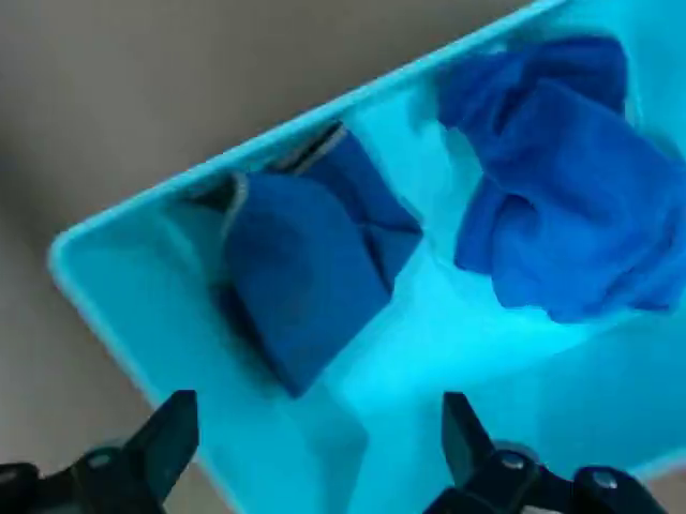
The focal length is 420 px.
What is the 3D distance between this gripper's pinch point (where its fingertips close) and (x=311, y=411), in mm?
140

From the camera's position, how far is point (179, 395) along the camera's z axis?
0.435 ft

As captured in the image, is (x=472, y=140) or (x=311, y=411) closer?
(x=472, y=140)

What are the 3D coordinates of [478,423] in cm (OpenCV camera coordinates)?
(3.8, 4.5, 11.6)

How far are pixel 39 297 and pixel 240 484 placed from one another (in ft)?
0.578

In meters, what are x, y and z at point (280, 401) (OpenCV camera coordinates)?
(-0.042, 0.090, 0.270)

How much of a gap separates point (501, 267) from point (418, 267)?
0.171 ft

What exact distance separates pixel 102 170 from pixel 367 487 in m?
0.258

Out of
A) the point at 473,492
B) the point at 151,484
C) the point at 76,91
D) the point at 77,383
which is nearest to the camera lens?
the point at 473,492

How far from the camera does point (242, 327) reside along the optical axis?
0.272m

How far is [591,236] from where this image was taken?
0.212 m

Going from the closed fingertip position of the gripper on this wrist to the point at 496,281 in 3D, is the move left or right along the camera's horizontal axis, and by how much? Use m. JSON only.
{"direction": "right", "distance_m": 0.102}

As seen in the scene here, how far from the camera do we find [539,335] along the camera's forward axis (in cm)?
30.1

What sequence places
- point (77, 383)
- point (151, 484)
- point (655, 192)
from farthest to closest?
1. point (77, 383)
2. point (655, 192)
3. point (151, 484)

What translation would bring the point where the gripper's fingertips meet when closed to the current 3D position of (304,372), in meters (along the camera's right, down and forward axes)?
(-0.016, 0.015, 0.094)

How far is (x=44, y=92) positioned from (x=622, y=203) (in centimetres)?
31.2

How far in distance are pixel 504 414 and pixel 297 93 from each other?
25.0 cm

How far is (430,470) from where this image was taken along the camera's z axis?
0.273m

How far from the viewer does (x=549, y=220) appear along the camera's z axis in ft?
0.706

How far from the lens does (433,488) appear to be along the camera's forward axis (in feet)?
0.862

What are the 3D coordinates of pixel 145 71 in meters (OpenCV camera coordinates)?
(-0.111, -0.107, 0.229)

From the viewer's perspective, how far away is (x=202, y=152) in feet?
0.801

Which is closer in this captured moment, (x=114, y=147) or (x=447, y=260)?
(x=114, y=147)

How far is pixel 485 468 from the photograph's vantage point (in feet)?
0.307

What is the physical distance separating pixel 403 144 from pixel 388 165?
1.5 centimetres

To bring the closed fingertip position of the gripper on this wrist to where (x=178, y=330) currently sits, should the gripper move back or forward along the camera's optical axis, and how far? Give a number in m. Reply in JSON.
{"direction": "forward", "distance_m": 0.059}

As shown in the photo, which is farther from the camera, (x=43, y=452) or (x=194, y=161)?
(x=43, y=452)
